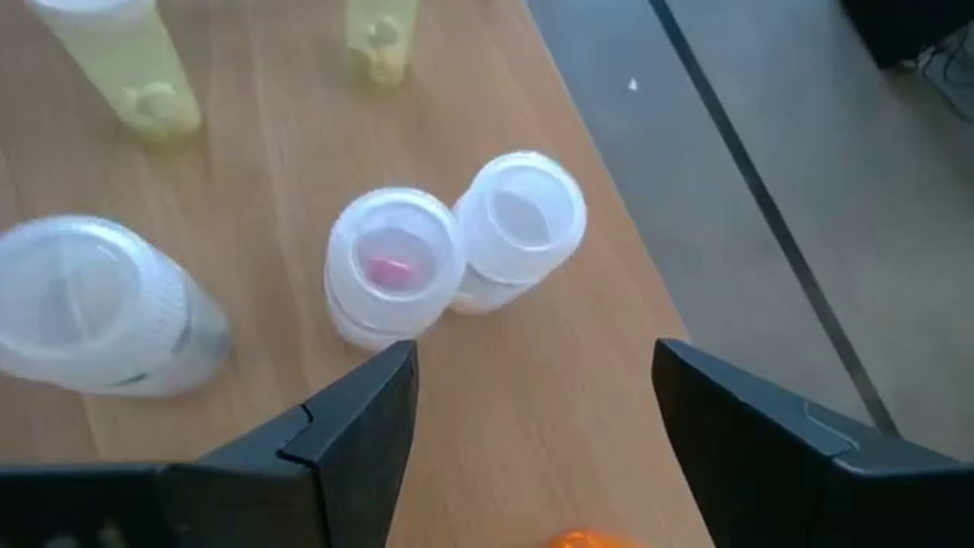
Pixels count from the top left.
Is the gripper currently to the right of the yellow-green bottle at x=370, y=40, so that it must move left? Yes
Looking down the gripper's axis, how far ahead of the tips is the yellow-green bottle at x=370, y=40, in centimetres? 8.8 centimetres from the fingertips.
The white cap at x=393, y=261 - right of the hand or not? No
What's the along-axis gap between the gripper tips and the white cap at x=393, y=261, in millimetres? 12 millimetres.
